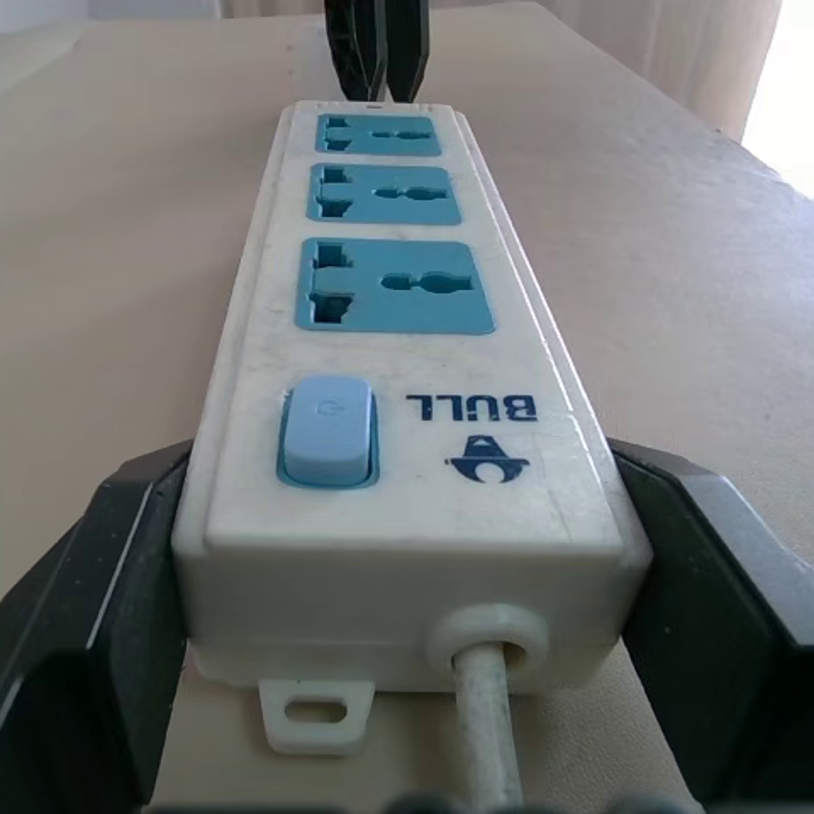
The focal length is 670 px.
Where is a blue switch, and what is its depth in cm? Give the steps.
Position in the image: (326, 445)
Opposite edges: (284, 432), (372, 432)
Size in the image = 372 - 284 = 88 px
Physical size: about 1.1 cm
Distance = focal length * physical size / size in the image = 670 * 1.1 / 88 = 8.4 cm
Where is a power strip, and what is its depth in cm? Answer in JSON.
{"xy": [406, 499], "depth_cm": 8.0}
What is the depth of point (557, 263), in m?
0.206
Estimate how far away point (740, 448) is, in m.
0.137
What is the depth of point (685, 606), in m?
0.072
